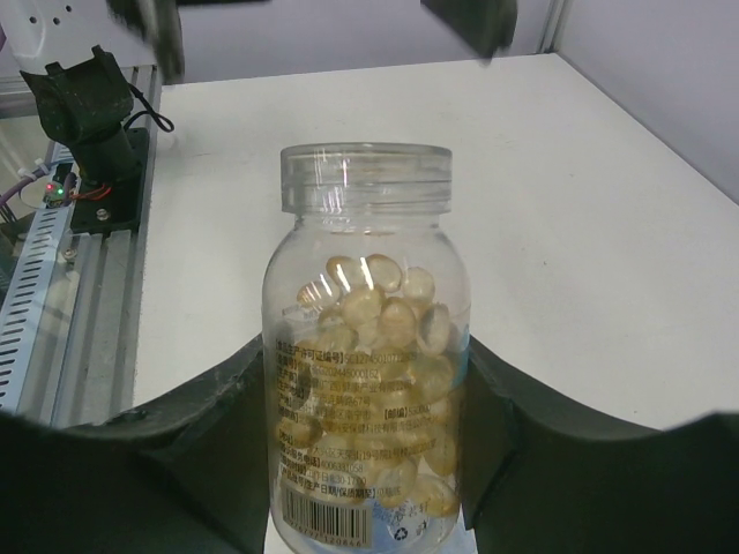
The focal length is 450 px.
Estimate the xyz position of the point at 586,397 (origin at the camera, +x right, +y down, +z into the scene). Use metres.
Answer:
(0.181, 0.099, 0.376)

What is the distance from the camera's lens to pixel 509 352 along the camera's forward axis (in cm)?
40.3

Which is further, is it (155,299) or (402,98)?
(402,98)

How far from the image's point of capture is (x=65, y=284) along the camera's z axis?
17.26 inches

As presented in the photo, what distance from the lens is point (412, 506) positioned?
94 mm

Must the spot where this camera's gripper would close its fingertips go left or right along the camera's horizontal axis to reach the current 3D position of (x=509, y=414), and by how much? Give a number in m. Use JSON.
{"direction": "right", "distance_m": 0.026}

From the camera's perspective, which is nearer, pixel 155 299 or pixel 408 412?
pixel 408 412

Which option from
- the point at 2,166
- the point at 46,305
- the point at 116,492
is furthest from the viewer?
the point at 2,166

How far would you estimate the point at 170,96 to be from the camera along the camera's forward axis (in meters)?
0.686

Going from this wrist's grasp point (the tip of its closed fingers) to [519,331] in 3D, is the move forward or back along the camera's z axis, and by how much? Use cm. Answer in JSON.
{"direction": "forward", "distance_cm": 26.9}

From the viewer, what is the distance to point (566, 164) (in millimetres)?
604

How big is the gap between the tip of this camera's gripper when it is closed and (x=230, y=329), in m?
0.290

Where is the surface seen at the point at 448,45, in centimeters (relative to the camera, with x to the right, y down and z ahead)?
(14.8, -44.9, 85.4)

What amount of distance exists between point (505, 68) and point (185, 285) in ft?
2.194

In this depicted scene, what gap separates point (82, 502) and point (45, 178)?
25.35 inches

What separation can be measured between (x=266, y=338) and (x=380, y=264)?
37 millimetres

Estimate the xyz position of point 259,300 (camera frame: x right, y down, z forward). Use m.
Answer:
(-0.108, 0.020, 0.431)

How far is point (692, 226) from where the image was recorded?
20.80 inches

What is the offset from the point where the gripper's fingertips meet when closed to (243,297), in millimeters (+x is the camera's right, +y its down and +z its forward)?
(-122, -1, 284)

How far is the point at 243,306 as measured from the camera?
426mm

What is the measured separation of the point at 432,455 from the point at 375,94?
0.698 meters

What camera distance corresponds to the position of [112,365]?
0.382 meters

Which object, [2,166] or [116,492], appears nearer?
[116,492]

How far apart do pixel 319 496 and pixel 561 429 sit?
5.3 cm

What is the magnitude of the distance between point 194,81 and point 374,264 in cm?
84.5

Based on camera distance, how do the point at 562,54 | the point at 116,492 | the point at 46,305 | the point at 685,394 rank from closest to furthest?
the point at 116,492, the point at 685,394, the point at 46,305, the point at 562,54

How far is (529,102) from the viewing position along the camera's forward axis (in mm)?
713
